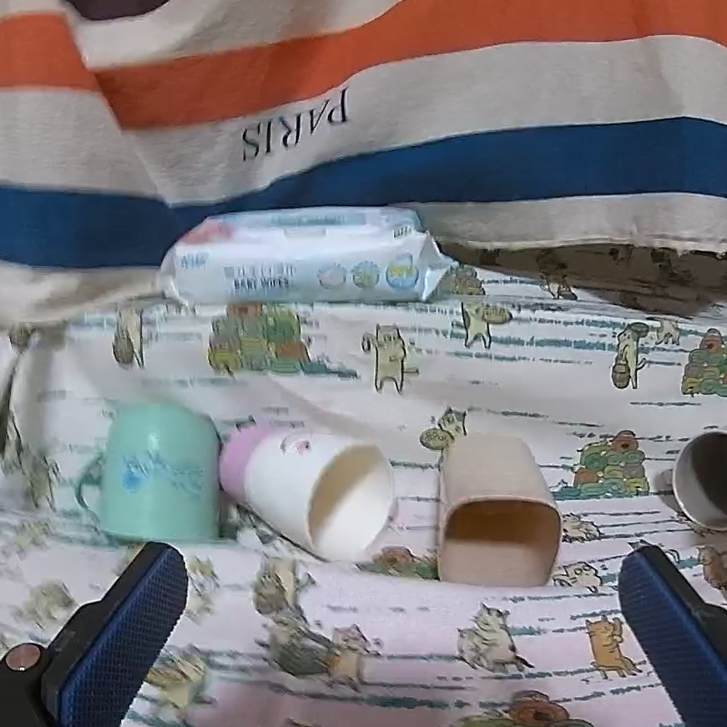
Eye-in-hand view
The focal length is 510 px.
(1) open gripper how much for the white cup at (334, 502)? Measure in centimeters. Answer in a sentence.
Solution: To grasp the white cup at (334, 502), the gripper must open about 6.9cm.
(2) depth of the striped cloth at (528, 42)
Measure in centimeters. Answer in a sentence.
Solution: From where the picture was taken, the striped cloth at (528, 42) is about 33.8cm away.
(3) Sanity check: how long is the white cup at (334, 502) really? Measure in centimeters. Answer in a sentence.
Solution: The object referred to as the white cup at (334, 502) is roughly 12.3cm long.
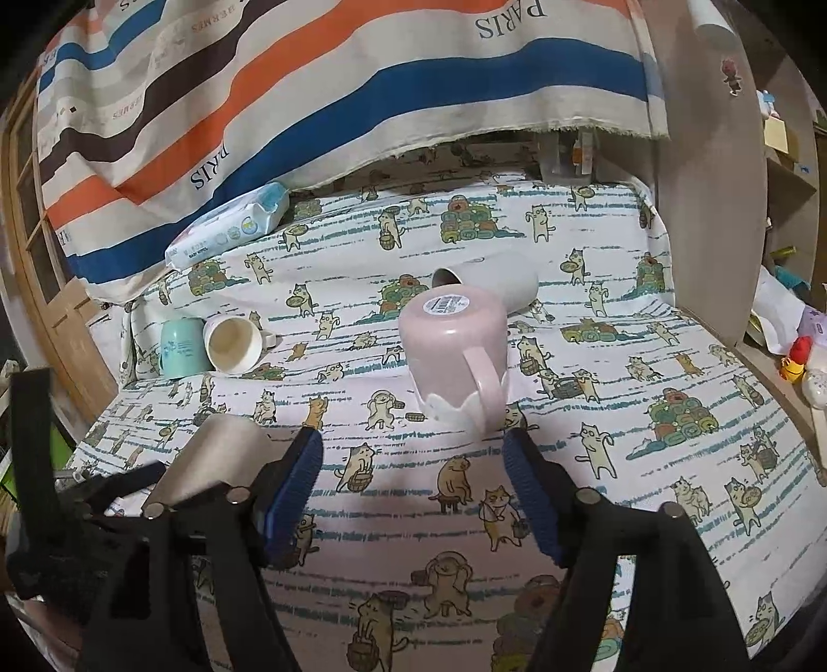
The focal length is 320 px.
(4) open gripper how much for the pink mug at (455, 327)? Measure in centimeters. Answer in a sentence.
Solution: To grasp the pink mug at (455, 327), the gripper must open about 7.3cm.
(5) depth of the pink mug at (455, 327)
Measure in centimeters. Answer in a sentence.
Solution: From where the picture was taken, the pink mug at (455, 327) is about 21.0cm away.
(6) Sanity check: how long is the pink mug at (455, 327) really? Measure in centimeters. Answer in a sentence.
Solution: The object referred to as the pink mug at (455, 327) is roughly 10.9cm long.
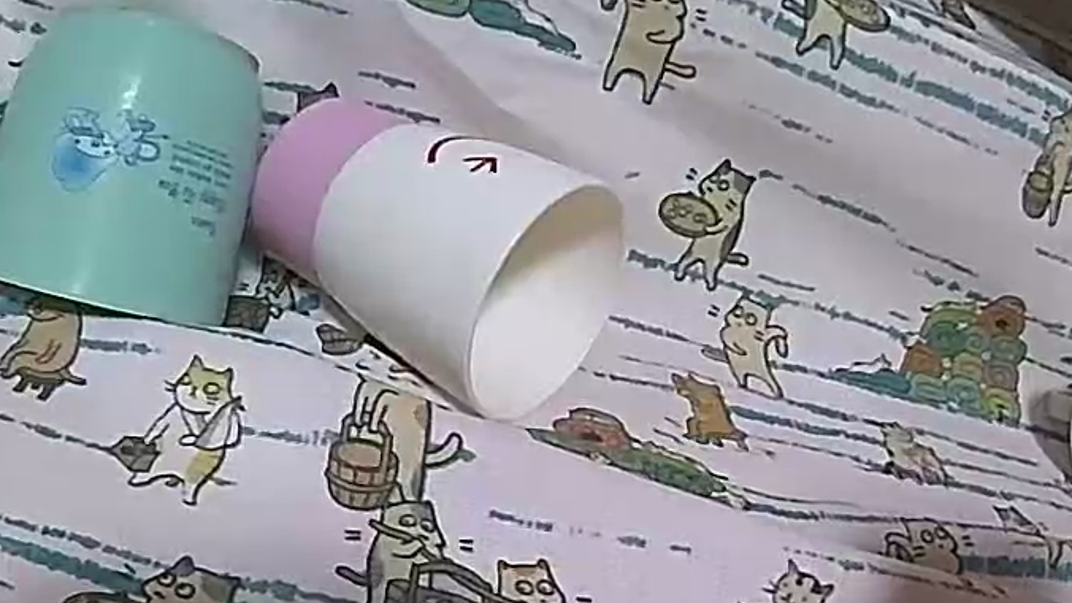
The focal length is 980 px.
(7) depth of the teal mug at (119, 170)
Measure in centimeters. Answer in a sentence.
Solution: From where the picture was taken, the teal mug at (119, 170) is about 26.7cm away.
